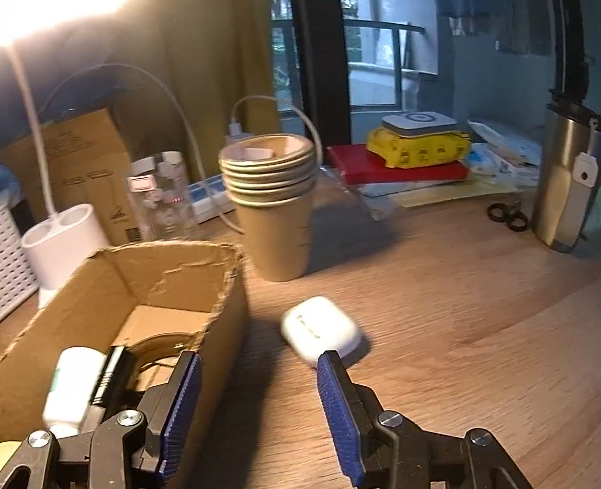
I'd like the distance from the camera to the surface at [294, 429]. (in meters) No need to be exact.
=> Approximately 0.16 m
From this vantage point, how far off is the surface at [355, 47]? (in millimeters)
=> Approximately 2169 mm
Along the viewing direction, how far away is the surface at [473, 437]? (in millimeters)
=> Approximately 66 mm
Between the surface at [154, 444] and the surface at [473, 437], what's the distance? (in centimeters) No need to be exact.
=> Approximately 9 cm
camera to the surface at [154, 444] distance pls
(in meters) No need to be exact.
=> Approximately 0.06 m
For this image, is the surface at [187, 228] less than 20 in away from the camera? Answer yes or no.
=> Yes
